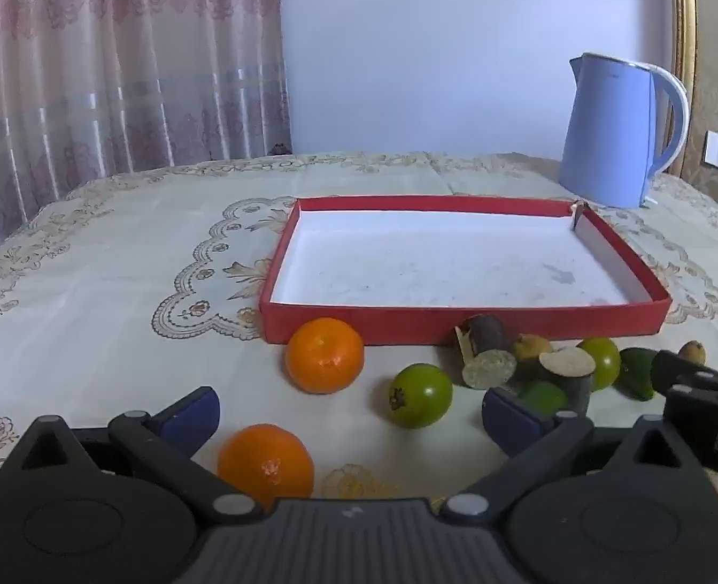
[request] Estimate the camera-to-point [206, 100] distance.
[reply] 1039 millimetres
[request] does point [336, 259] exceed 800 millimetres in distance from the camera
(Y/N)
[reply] N
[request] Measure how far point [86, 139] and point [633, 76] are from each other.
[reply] 1063 millimetres
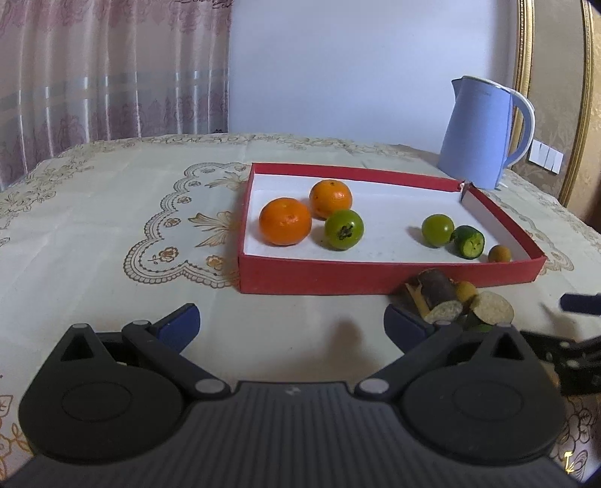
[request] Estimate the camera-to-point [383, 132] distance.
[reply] 1083 millimetres
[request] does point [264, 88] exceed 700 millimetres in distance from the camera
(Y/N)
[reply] Y
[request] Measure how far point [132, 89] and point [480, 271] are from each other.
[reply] 1016 millimetres
